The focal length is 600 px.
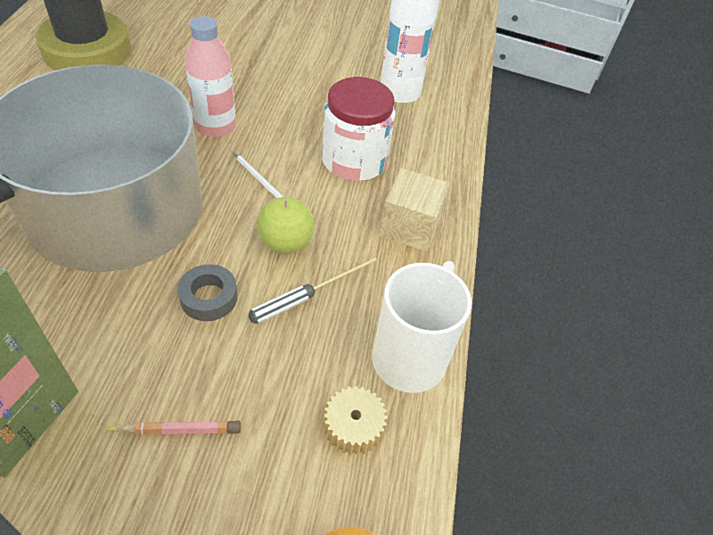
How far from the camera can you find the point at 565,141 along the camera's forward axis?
213.1 cm

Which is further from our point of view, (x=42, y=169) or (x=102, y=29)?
(x=102, y=29)

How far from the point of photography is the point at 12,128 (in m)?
0.63

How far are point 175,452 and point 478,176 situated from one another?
1.590 feet

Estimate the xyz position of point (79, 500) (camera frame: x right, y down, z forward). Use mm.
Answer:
(-222, 187, 484)

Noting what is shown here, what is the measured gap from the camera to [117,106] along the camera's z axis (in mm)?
693

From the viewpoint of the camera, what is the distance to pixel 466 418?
1437 millimetres

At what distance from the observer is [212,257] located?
64.9 cm

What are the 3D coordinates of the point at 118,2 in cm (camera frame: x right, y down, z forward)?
(-37.6, -41.8, 94.8)

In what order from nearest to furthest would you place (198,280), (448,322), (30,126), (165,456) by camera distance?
(165,456) < (448,322) < (198,280) < (30,126)

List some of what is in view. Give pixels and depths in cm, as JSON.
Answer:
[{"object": "pencil", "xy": [257, 176], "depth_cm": 72.3}, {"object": "bottle", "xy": [209, 79], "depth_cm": 70.5}, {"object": "gear", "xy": [355, 420], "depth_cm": 52.2}]

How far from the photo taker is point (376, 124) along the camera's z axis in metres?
0.68

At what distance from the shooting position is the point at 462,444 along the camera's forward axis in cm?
139.5

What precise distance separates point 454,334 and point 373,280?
0.16 m

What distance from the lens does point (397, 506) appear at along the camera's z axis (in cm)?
50.2

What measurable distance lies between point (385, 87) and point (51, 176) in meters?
0.40

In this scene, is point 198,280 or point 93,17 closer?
point 198,280

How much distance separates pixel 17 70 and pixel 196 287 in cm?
46.1
